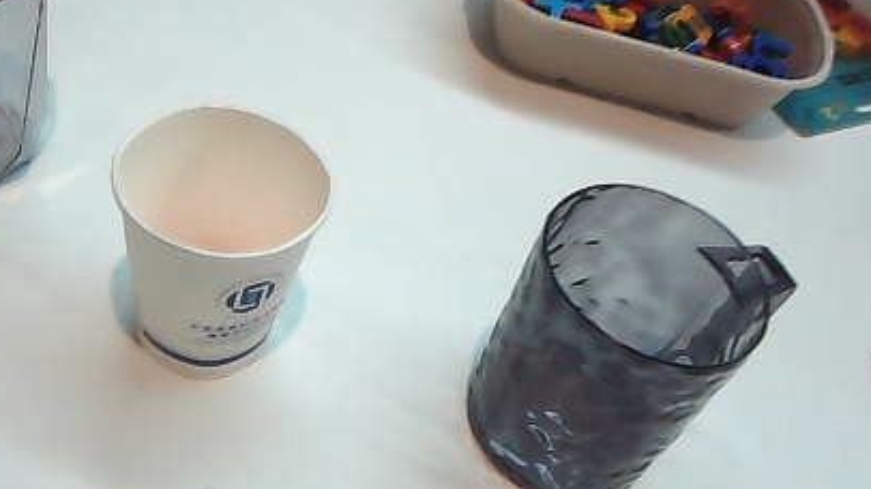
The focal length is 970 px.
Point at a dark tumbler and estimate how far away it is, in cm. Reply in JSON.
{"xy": [608, 344], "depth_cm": 29.8}
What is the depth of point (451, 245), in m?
0.441
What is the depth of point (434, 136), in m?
0.490
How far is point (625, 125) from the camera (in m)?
0.523
